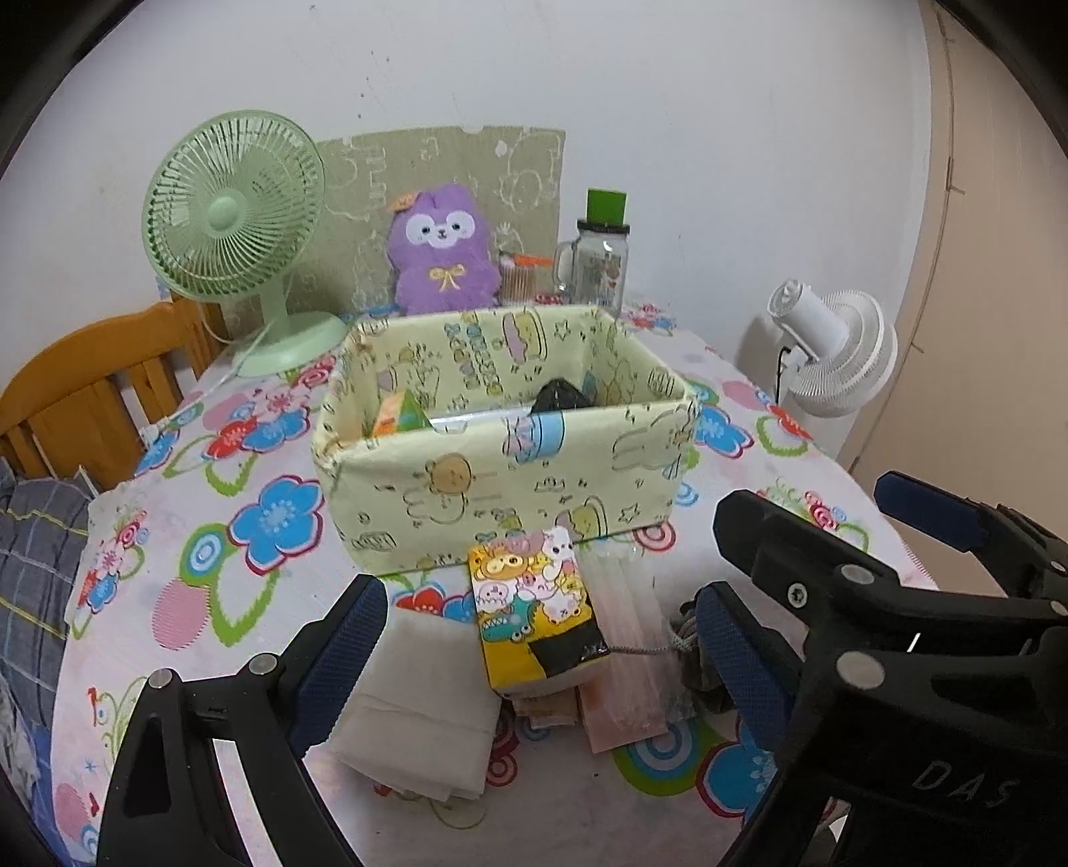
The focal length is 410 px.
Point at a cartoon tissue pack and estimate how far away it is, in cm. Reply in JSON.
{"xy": [535, 611], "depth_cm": 17.0}
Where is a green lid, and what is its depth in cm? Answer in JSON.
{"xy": [607, 208], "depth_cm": 44.9}
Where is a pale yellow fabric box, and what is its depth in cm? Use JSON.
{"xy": [507, 467], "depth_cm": 18.3}
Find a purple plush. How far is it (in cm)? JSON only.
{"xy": [444, 253], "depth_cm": 45.2}
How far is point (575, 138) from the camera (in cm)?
47.3
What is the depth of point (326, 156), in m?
0.398
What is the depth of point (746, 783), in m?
0.135
